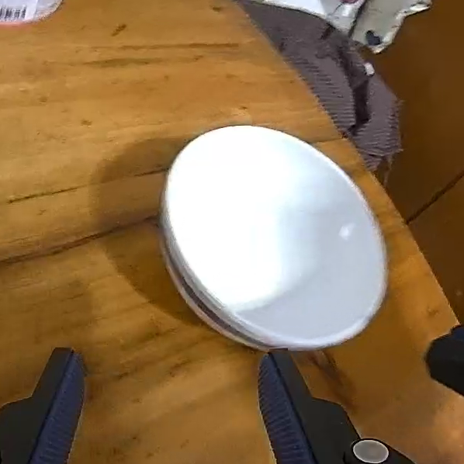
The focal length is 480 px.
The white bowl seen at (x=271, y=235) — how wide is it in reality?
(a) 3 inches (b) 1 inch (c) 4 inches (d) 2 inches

c

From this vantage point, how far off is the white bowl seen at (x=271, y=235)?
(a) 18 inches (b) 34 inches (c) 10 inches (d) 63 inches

c

